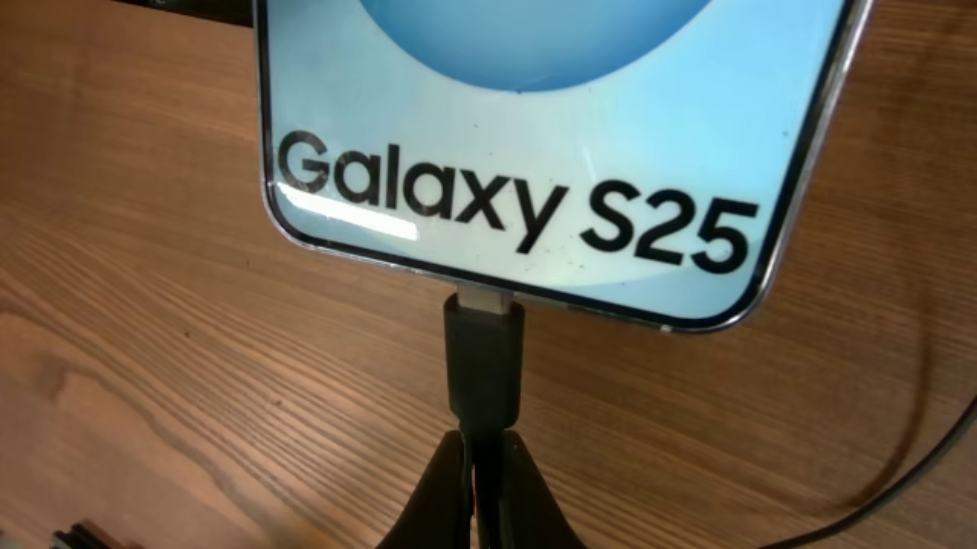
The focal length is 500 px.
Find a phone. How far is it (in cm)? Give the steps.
Location: (551, 150)
Endpoints: (263, 165), (811, 165)
Size in pixels = 811 - 263 = 548 px
Physical size ~ 7.1 cm
Depth = focal length * physical size / size in pixels = 500 * 7.1 / 548 = 6.5 cm
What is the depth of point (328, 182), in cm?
7.0
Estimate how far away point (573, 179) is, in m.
0.06
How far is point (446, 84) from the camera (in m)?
0.06
